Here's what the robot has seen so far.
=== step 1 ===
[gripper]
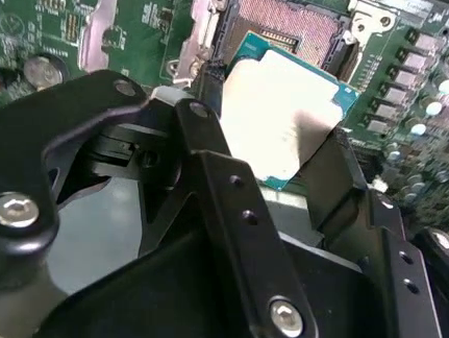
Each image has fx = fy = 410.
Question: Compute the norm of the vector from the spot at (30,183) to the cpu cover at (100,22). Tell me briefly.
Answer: Roughly 9.9 centimetres.

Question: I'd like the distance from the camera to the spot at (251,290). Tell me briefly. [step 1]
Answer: I'd say 6.6 centimetres.

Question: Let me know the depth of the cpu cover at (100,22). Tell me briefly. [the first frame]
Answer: Depth: 15.0 centimetres.

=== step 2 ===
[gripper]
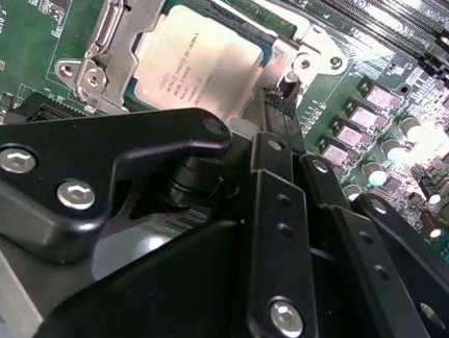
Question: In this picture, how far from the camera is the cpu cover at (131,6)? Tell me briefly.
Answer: The cpu cover at (131,6) sits about 14.9 centimetres away.

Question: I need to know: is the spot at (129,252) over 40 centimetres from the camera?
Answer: no

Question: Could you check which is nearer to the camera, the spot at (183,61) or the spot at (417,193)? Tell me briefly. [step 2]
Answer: the spot at (183,61)

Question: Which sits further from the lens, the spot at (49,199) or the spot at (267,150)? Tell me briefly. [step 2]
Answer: My answer is the spot at (267,150).

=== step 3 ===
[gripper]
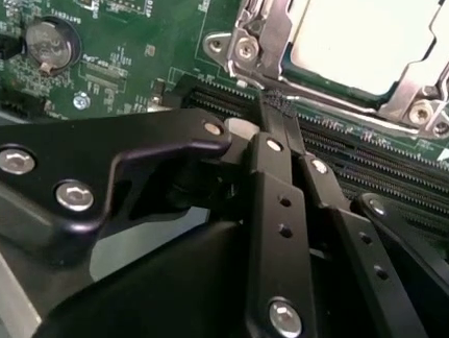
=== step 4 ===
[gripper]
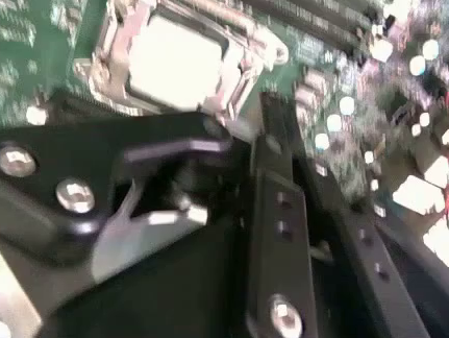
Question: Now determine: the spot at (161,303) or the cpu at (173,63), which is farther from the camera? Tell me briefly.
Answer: The cpu at (173,63), it's more distant.

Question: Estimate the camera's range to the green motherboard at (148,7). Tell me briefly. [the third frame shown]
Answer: About 15.5 centimetres from the camera.

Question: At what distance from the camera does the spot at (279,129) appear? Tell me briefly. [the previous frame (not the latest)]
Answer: 13.6 centimetres from the camera.

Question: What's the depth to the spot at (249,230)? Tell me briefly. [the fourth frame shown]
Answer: The depth is 8.4 centimetres.

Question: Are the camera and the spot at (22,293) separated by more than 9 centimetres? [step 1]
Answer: no

